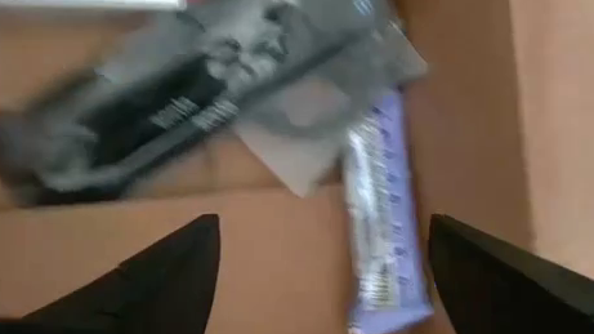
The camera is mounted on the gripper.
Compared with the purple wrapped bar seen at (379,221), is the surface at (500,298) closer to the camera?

Yes

